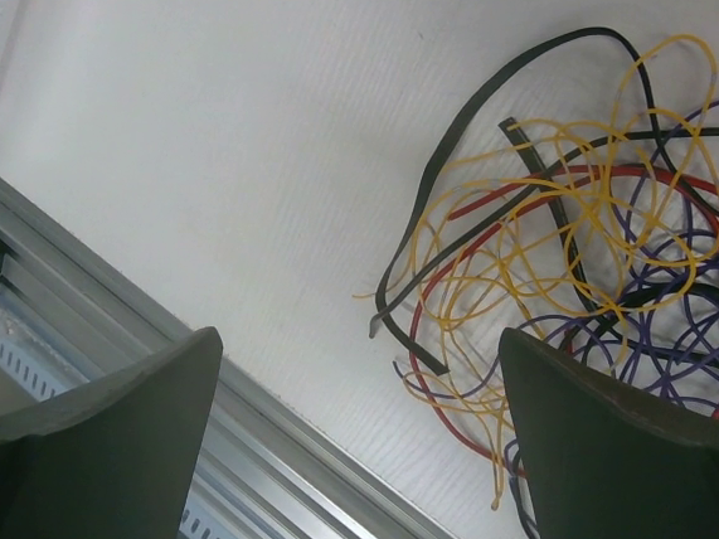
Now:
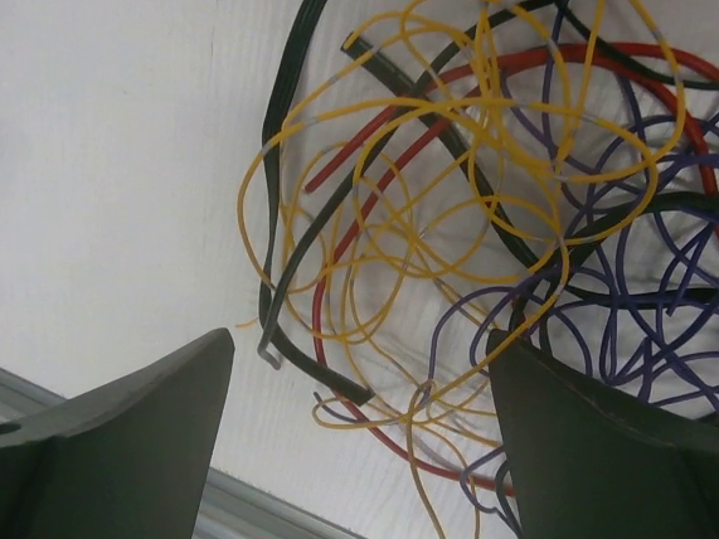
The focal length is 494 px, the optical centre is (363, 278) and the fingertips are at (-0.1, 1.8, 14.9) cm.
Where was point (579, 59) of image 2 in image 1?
[665, 181]
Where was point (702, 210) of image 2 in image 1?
[717, 300]
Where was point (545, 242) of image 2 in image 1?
[605, 295]
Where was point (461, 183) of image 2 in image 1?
[557, 244]
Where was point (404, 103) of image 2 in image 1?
[537, 182]
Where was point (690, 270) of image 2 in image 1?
[698, 338]
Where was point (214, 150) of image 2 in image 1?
[378, 164]
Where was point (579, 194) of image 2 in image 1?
[638, 268]
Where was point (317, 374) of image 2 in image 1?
[409, 345]
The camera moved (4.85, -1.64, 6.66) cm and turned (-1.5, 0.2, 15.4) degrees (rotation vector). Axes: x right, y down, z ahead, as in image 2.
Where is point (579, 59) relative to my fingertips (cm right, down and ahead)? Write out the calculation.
Match in image 1: (665, 181)
Lens distortion: small
With the camera's turn undone = (665, 181) rotated by (1.5, -0.2, -15.4) degrees = (626, 91)
Parallax in x = 626 - 579 = 47 px
Pixels from centre = 626 - 363 = 263 px
Depth = (focal length · move right - pixels from centre · move ahead) / parallax = (494 · 4.85 - 263 · 6.66) / 47 = (2395.9 - 1751.58) / 47 = 644.32 / 47 = 13.7 cm
Right of the camera = (x - centre x) · depth / focal length = (579 - 363) · 13.7 / 494 = 6.0 cm
Down from the camera = (y - centre y) · depth / focal length = (59 - 278) · 13.7 / 494 = -6.1 cm
From the fingertips = (right, down, depth) - fingertips = (6.0, -6.1, 13.7) - (-0.1, 1.8, 14.9) = (6.1, -7.9, -1.2) cm
Between the fingers? no
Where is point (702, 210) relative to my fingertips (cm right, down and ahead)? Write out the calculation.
Match in image 1: (717, 300)
Lens distortion: small
With the camera's turn undone = (717, 300) rotated by (1.5, -0.2, -15.4) degrees = (706, 193)
Parallax in y = 193 - 210 = -17 px
Pixels from centre = 193 - 278 = -85 px
Depth = (focal length · move down - pixels from centre · move ahead) / parallax = (494 · (-1.64) - (-85) · 6.66) / (-17) = (-810.16 - (-566.1)) / (-17) = -244.06 / (-17) = 14.4 cm
Right of the camera = (x - centre x) · depth / focal length = (702 - 363) · 14.4 / 494 = 9.9 cm
Down from the camera = (y - centre y) · depth / focal length = (210 - 278) · 14.4 / 494 = -2.0 cm
From the fingertips = (right, down, depth) - fingertips = (9.9, -2.0, 14.4) - (-0.1, 1.8, 14.9) = (10.0, -3.8, -0.5) cm
Between the fingers? no
